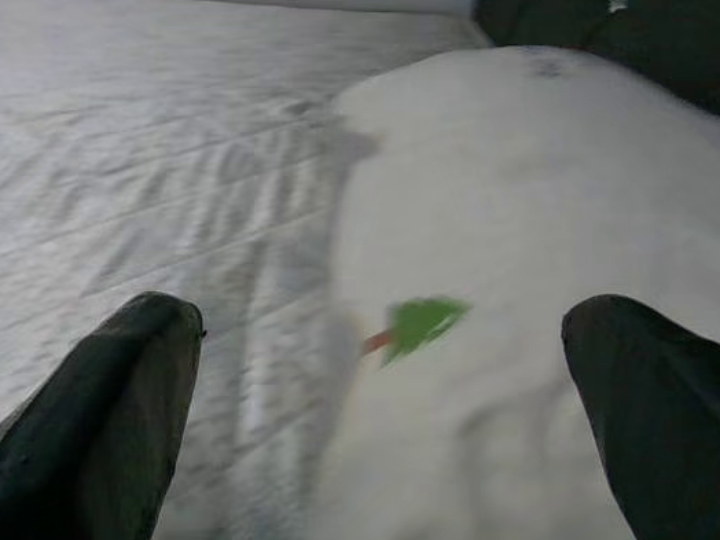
From this vantage point, how far off is point (x=487, y=216)?
Answer: Around 0.313 meters
Camera distance of point (x=634, y=191)?
Answer: Around 0.295 meters
How far do you reckon point (x=653, y=498) is from point (x=487, y=216)?
Answer: Around 0.244 meters
depth of point (x=581, y=379)
Answer: Around 0.101 meters
